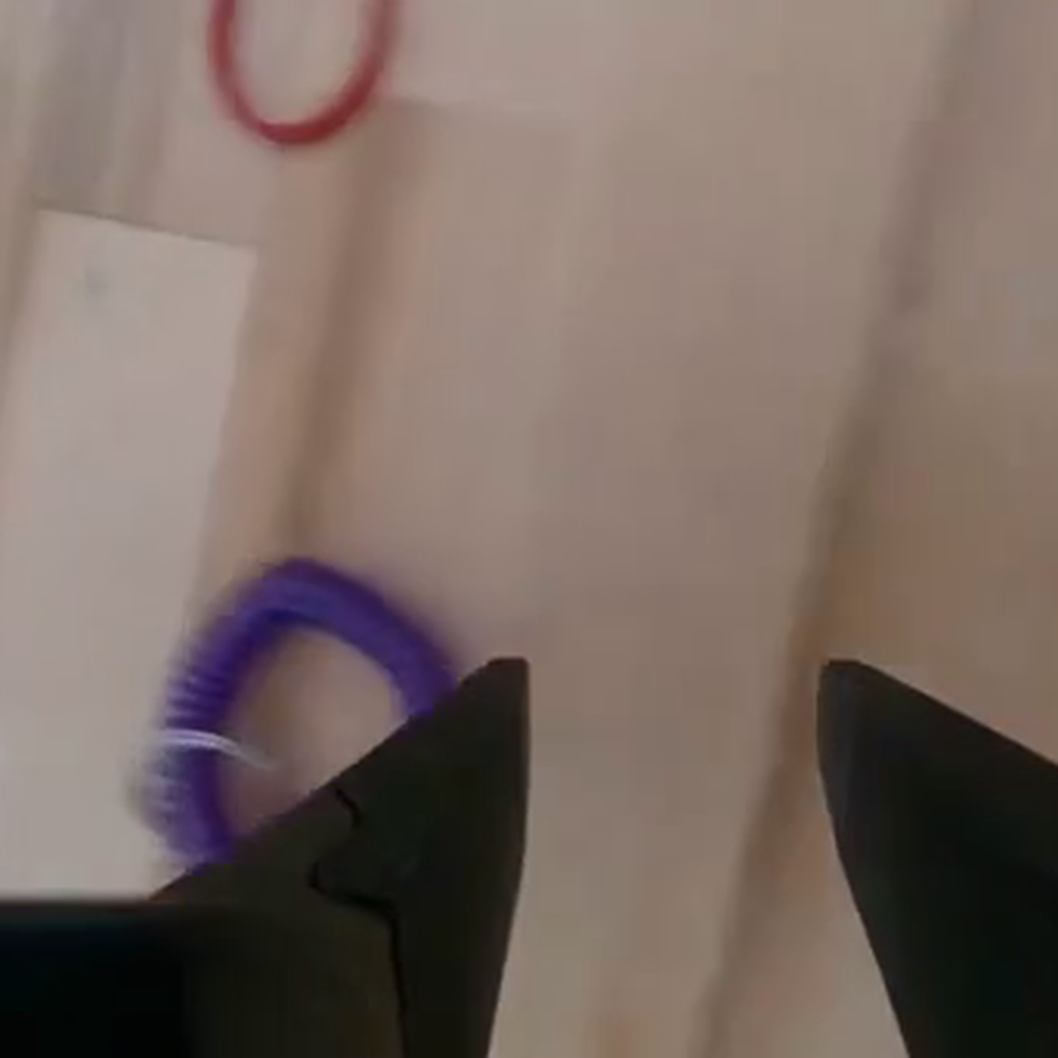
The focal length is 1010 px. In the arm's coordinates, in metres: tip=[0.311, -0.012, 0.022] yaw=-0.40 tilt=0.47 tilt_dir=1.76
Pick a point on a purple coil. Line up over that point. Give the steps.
Purple coil: at (304, 595)
Going straight down, the gripper lands at: (723, 684)
Gap right in the picture ≈ -0.060 m
Gap up in the picture ≈ 0.013 m
Picture right, in the arm's axes = (cos(yaw), sin(yaw)) = (cos(-0.40), sin(-0.40)) = (0.921, -0.389)
Picture up, in the arm's axes = (-sin(yaw), cos(yaw)) = (0.389, 0.921)
Move = gap right × picture right + gap up × picture up = -0.060 × (0.921, -0.389) + 0.013 × (0.389, 0.921) = (-0.050, 0.035) m
Goal = tip + move = (0.311, -0.012) + (-0.050, 0.035) = (0.261, 0.023) m
Distance to move = √((-0.050)² + 0.035²) = 0.061 m
Lined up to begin with (within 0.02 m)? 0.061 ≥ 0.02, so no
